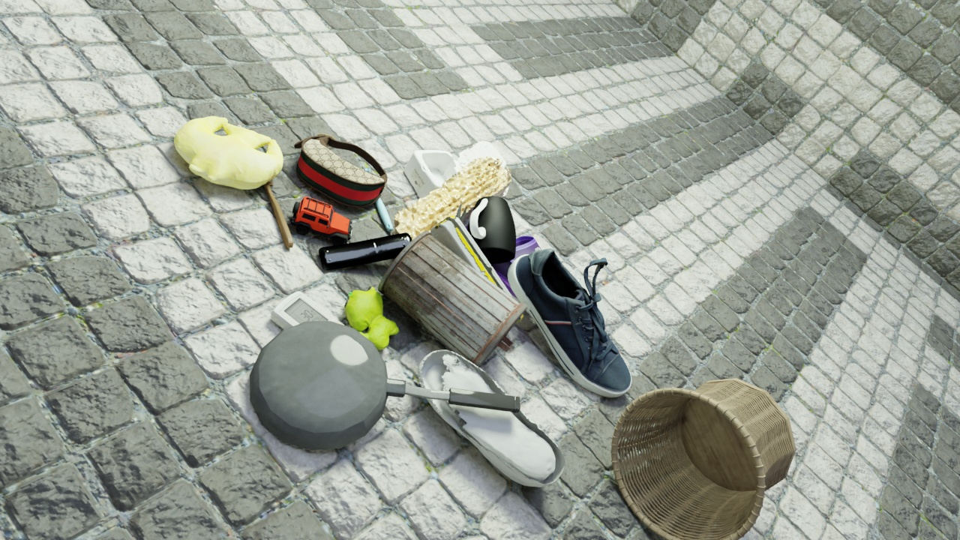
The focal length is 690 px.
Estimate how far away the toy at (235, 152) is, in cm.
108.8
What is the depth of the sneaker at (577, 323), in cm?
114.3
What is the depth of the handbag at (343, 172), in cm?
120.7
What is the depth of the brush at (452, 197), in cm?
122.4
